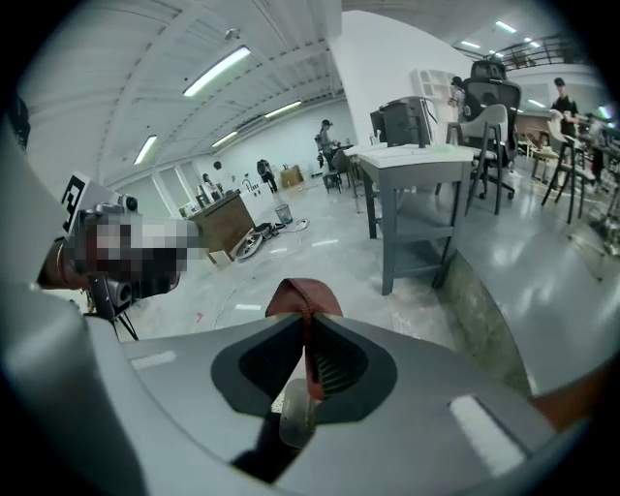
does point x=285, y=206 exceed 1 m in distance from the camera Yes.
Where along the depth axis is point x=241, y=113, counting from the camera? Measured from the camera, point x=241, y=113 is 321.5 cm away.
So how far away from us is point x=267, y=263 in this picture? Relative to the camera, point x=267, y=263 sits at a depth of 154.6 cm.
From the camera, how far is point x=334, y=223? The estimated depth of point x=334, y=223 from the camera is 184.0 cm.
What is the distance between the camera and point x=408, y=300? The camera sees point x=408, y=300 at a depth of 75.2 cm.
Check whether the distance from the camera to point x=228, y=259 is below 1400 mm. No.
